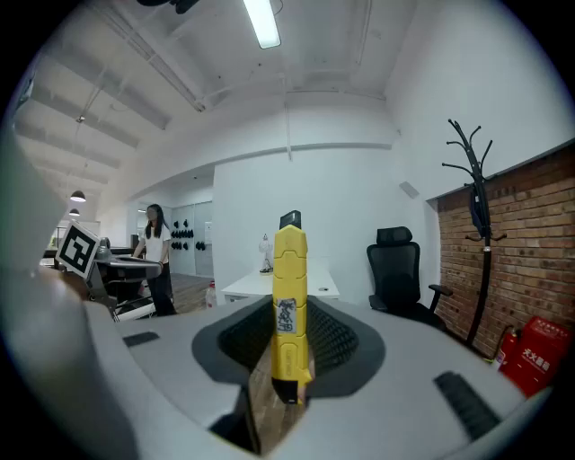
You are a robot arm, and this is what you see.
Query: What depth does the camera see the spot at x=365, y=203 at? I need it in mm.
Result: about 1355 millimeters
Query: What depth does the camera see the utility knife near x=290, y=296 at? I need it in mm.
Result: about 99 millimeters
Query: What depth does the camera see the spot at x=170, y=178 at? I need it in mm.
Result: about 1838 millimeters
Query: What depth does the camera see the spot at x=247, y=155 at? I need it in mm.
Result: about 1590 millimeters
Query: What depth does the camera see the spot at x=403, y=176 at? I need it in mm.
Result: about 1221 millimeters
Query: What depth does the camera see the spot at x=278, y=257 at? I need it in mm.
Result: about 106 millimeters
